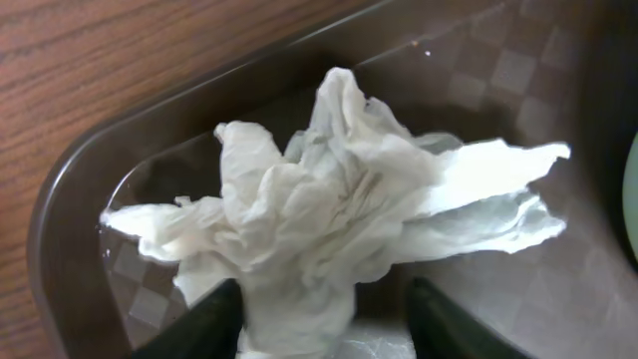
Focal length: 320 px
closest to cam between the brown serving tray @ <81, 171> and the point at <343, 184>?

The point at <343, 184>

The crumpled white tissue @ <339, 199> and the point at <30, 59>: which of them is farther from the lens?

The point at <30, 59>

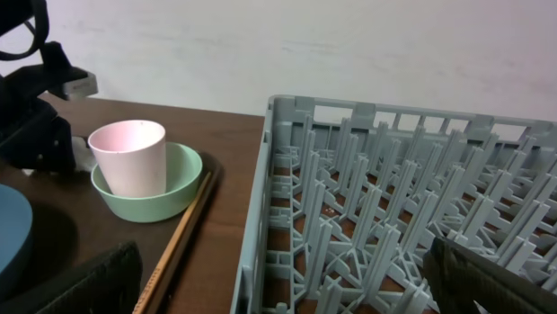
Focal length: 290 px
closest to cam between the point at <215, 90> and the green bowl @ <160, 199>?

The green bowl @ <160, 199>

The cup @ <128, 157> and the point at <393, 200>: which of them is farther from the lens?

The point at <393, 200>

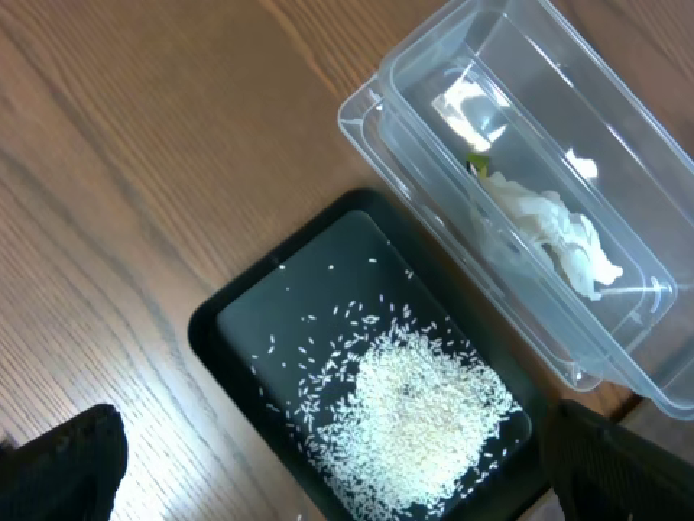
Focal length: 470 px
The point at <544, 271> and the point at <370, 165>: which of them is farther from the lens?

The point at <370, 165>

